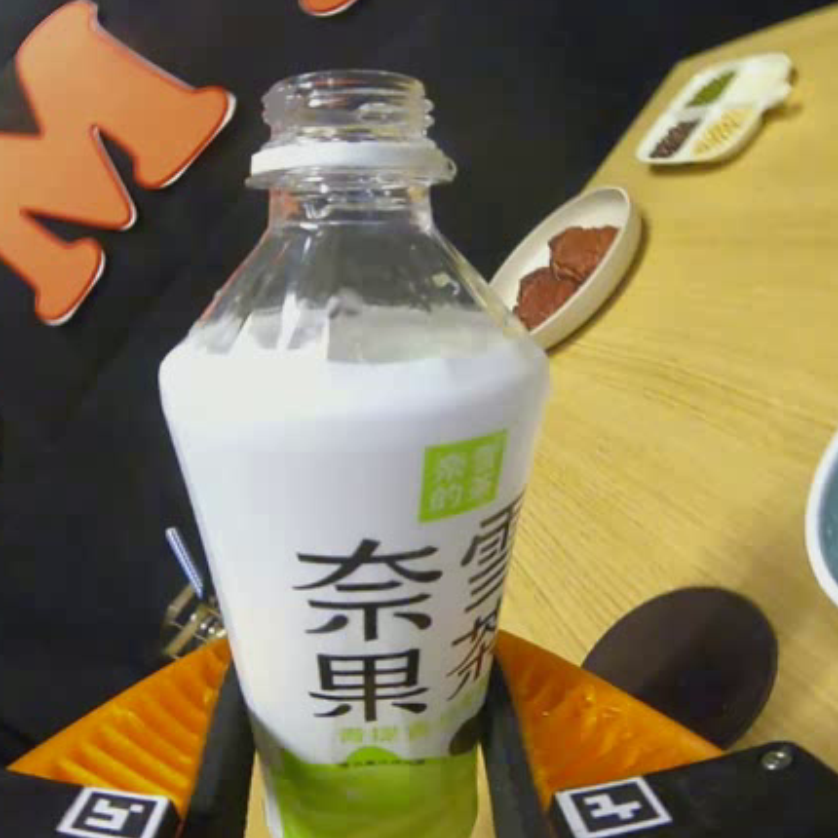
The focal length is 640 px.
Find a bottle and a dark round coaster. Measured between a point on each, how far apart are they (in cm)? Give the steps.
Bottle: pixel (357, 501), depth ≈ 7.9 cm
Dark round coaster: pixel (683, 659), depth ≈ 20.5 cm
Difference across the image ≈ 17.0 cm
Depth difference = 20.5 - 7.9 = 12.6 cm
Straight-line distance = √(difference across the image² + depth difference²) = √(17.0² + 12.6²) = 21.2 cm
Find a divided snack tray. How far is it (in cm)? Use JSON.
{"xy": [718, 110], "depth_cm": 45.3}
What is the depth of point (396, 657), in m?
0.090
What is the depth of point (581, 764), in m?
0.081
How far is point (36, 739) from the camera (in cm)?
68.5
